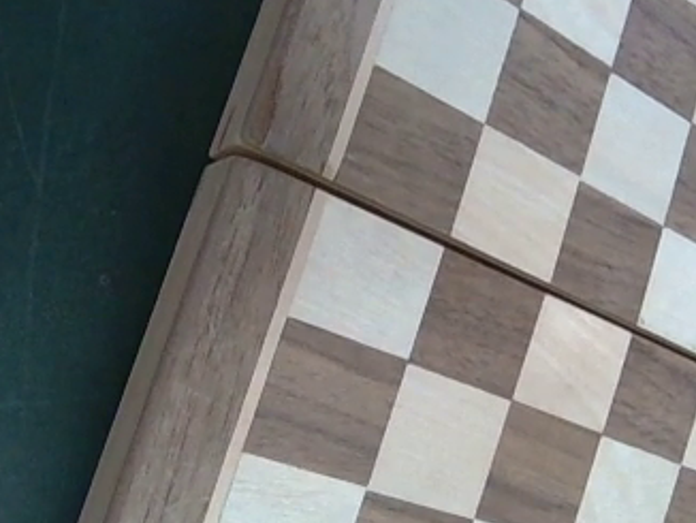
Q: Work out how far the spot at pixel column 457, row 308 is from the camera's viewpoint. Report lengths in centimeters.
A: 19 centimeters
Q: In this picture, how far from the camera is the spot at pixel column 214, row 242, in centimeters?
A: 17 centimeters
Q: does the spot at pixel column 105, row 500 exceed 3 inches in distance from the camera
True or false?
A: true
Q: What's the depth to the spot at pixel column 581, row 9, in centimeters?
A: 21 centimeters
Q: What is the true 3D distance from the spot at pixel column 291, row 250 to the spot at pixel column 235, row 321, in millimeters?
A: 19 millimeters
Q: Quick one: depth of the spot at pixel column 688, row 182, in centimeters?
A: 23 centimeters
